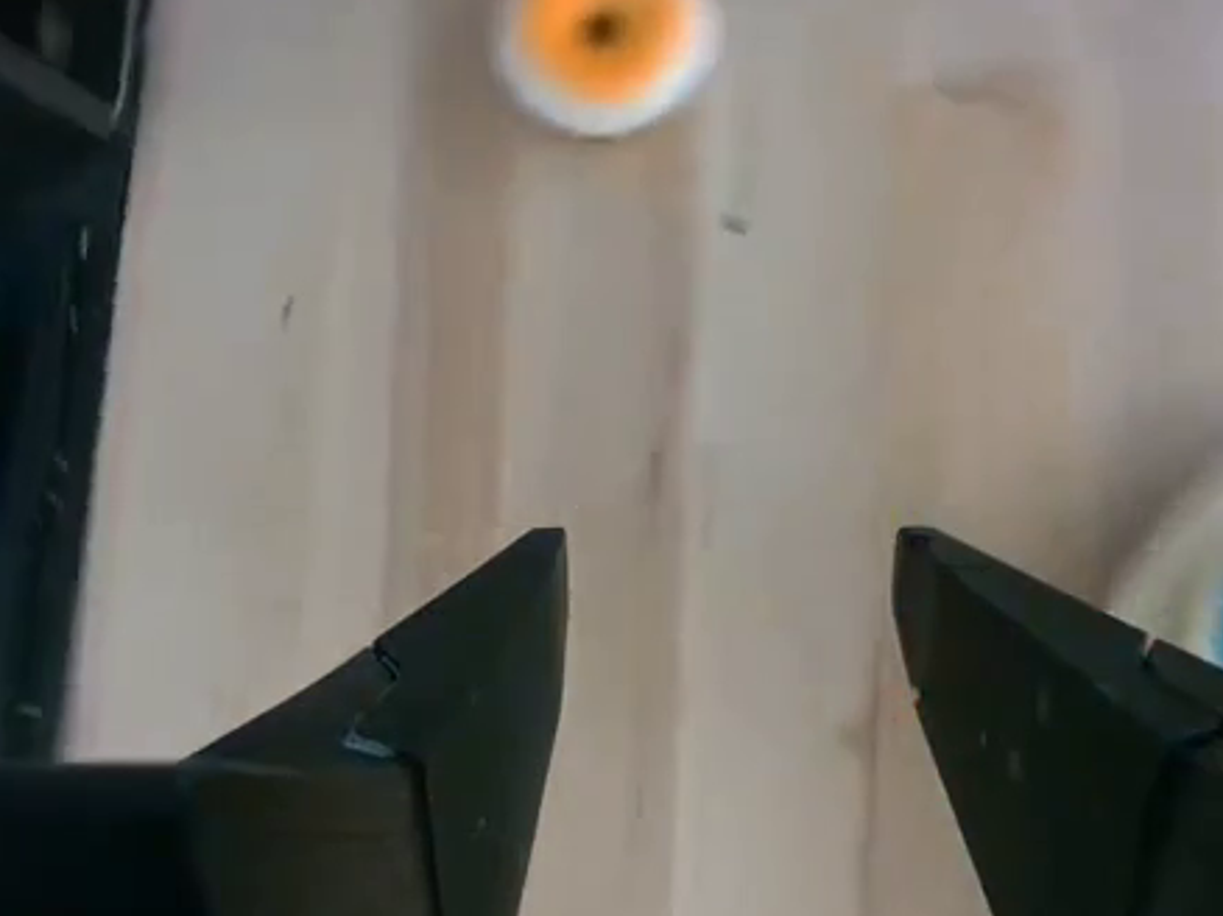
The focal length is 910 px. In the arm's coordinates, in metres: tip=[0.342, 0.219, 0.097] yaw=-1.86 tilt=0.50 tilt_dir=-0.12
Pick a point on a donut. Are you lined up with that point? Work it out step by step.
Donut: at (607, 34)
Going straight down, the gripper lands at: (747, 564)
Gap right in the image ≈ -0.031 m
Gap up in the image ≈ 0.122 m
Image right, in the arm's axes = (cos(yaw), sin(yaw)) = (cos(-1.86), sin(-1.86)) = (-0.285, -0.958)
Image up, in the arm's axes = (-sin(yaw), cos(yaw)) = (0.958, -0.285)
Move = gap right × image right + gap up × image up = -0.031 × (-0.285, -0.958) + 0.122 × (0.958, -0.285) = (0.126, -0.005) m
Target = tip + move = (0.342, 0.219) + (0.126, -0.005) = (0.468, 0.214) m
Length of the move = √(0.126² + (-0.005)²) = 0.126 m
Lined up (within 0.02 m)? 0.126 ≥ 0.02, so no
